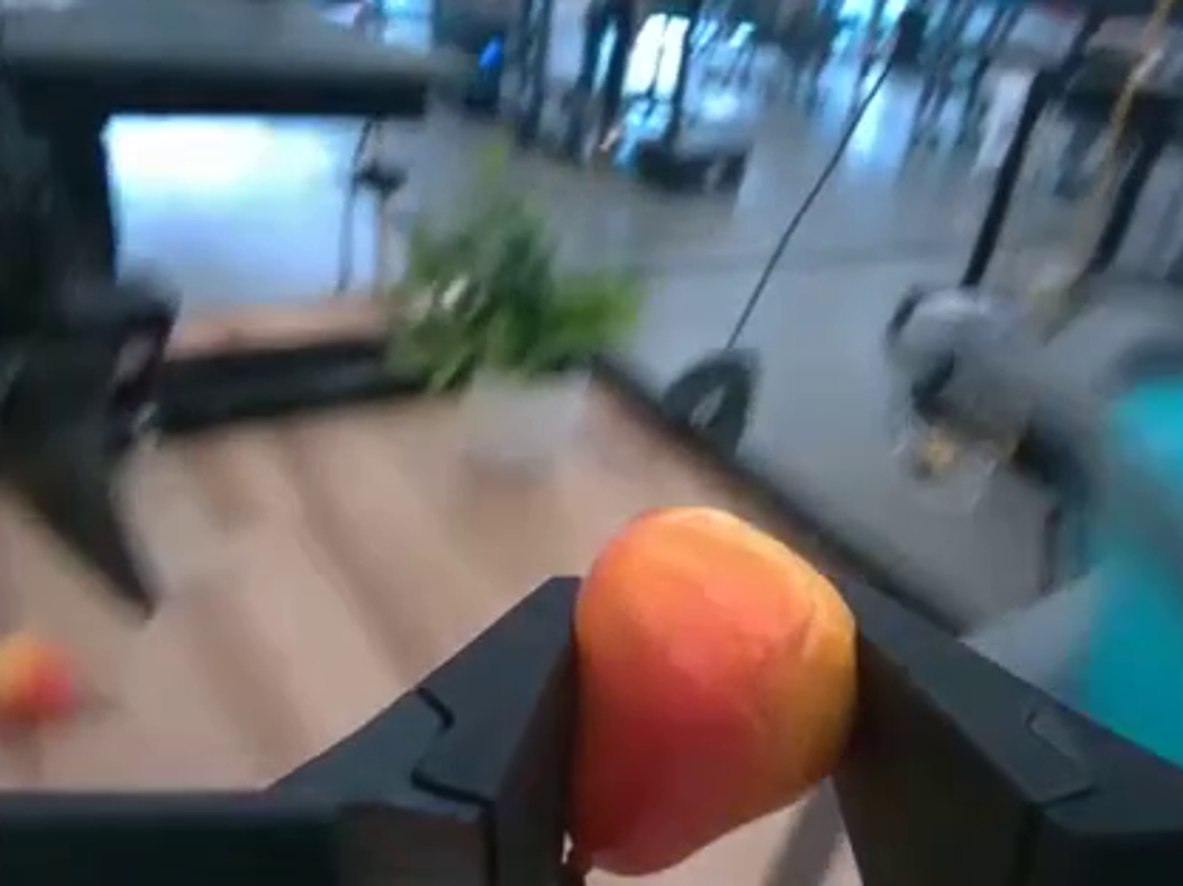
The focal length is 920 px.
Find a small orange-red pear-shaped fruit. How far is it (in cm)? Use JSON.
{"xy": [714, 629], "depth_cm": 8.5}
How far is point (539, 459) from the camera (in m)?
0.559
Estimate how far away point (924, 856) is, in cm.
7.5
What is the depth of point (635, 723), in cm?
8.5
